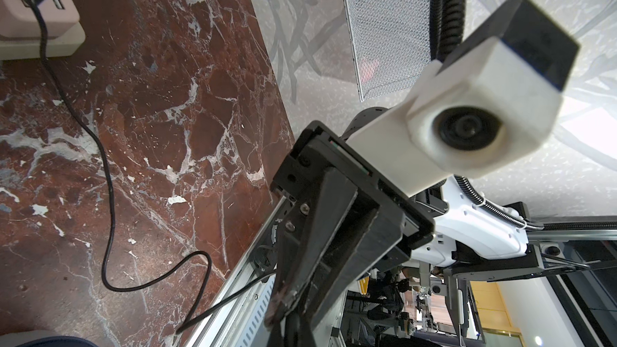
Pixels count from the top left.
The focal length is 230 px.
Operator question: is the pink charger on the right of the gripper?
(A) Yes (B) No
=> (B) No
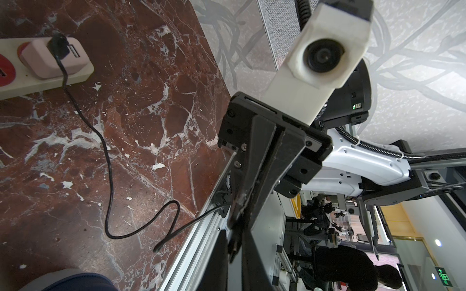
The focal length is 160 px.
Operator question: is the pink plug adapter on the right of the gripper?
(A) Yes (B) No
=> (B) No
